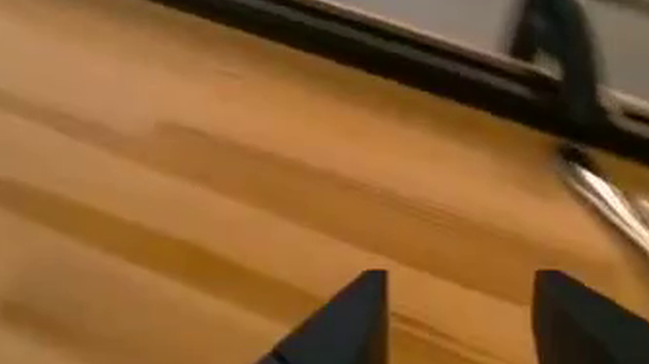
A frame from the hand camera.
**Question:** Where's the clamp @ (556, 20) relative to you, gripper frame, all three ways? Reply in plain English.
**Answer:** The displacement from the fingertips to the clamp @ (556, 20) in the end-effector frame is 2.4 in right, 0.9 in up and 8.6 in forward.

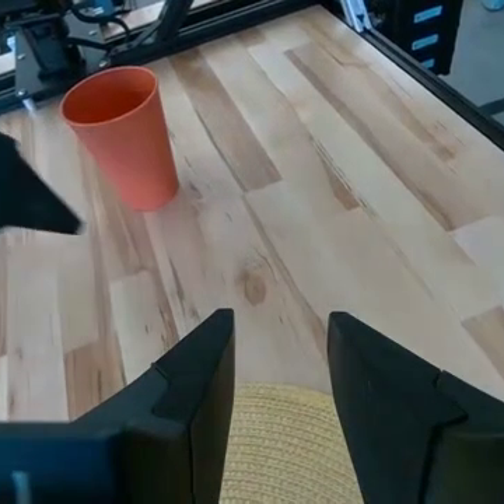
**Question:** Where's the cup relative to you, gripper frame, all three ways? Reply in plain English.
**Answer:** The displacement from the fingertips to the cup in the end-effector frame is 4.3 in left, 1.0 in up and 10.7 in forward.

